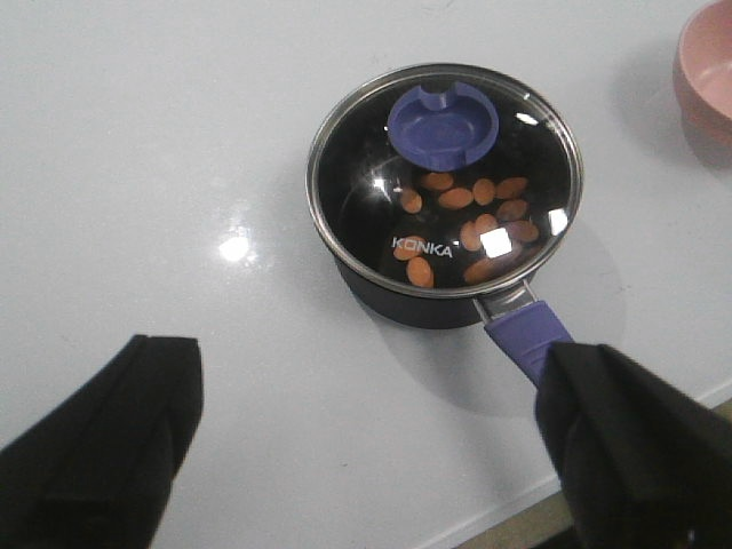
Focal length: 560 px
The camera depth at point [634, 241] is 0.422 metres.
Looking through the camera, point [121, 61] is about 0.529 metres away.
Along the camera's viewing axis, point [646, 530] is 0.074 metres out.
